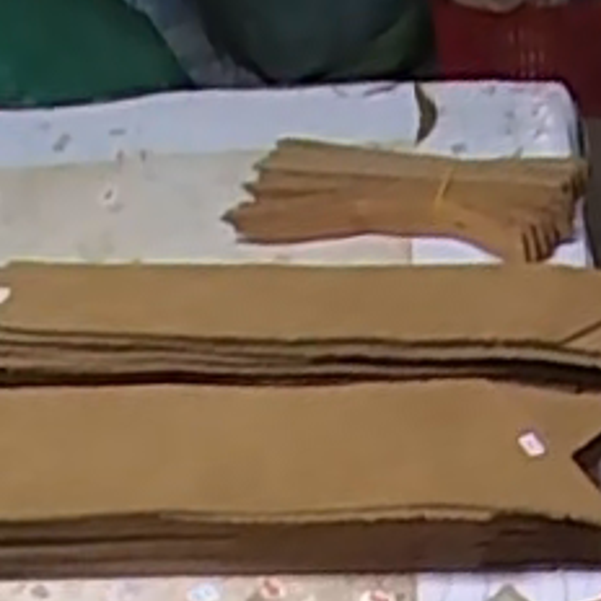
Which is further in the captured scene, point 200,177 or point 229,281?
point 200,177

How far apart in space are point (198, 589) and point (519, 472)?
110mm

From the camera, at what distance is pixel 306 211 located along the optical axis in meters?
0.596

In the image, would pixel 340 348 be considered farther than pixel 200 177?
No

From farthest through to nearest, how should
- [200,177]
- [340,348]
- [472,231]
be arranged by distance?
1. [200,177]
2. [472,231]
3. [340,348]

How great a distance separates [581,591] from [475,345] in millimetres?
91

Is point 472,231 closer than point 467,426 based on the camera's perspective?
No

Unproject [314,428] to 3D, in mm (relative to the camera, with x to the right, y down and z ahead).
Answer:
(5, 41, 467)

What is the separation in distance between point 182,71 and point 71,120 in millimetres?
1543

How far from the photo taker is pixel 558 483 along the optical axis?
442 millimetres

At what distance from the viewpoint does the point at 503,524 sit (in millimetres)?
442

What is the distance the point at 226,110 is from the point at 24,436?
0.851 ft

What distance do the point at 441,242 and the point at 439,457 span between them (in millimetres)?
157

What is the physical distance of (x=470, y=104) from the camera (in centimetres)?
65.3

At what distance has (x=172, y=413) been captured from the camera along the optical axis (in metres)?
0.481

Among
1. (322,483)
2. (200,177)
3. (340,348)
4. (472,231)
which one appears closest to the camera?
(322,483)

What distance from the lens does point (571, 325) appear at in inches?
19.25

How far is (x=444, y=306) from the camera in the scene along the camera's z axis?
0.499 meters

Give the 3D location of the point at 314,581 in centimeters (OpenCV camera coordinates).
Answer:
(0.4, 8.9, 46.0)

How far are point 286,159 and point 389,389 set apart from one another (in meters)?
0.162

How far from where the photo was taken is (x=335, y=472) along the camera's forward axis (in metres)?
0.446

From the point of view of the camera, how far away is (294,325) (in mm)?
503

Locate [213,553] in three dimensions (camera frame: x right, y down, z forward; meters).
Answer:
(-0.028, 0.081, 0.465)
